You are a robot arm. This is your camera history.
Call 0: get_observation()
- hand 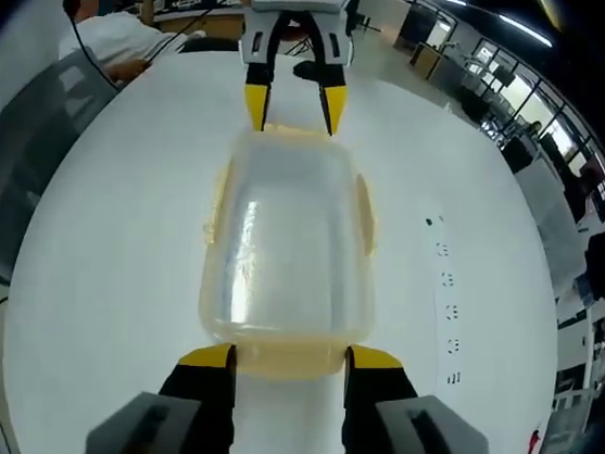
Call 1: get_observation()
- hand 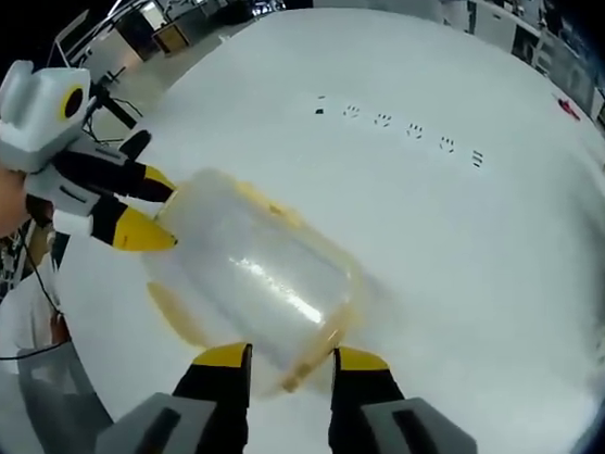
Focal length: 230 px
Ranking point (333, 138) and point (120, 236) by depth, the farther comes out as point (333, 138).
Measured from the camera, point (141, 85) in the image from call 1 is 240.8 cm away.
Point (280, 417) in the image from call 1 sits 15.5 cm from the camera.
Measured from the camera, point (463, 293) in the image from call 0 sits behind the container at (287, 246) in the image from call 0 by 4.4 cm.
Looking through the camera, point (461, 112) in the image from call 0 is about 291.6 cm away.
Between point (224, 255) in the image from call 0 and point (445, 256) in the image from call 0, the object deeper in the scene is point (445, 256) in the image from call 0.
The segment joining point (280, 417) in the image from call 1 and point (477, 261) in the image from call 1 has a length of 23.5 cm.
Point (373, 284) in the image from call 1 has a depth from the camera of 18.8 cm.
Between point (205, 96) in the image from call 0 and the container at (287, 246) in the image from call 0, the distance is 32.0 cm.
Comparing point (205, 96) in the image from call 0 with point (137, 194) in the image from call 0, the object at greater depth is point (205, 96) in the image from call 0.
